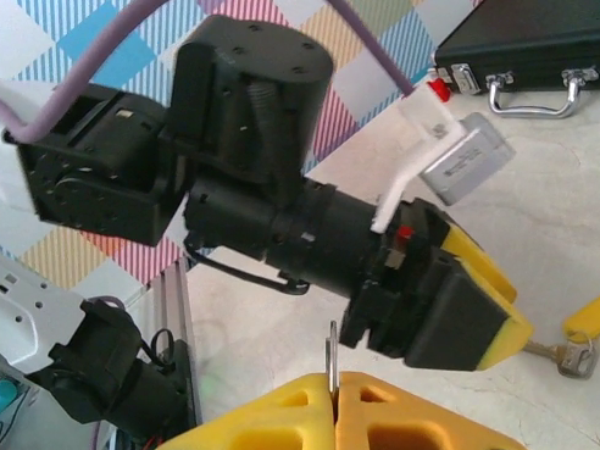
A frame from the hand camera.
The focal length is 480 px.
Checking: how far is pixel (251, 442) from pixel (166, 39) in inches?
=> 26.4in.
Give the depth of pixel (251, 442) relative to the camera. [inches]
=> 2.9in.
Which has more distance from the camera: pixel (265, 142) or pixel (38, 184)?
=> Pixel (38, 184).
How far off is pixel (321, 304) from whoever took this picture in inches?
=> 19.1in.
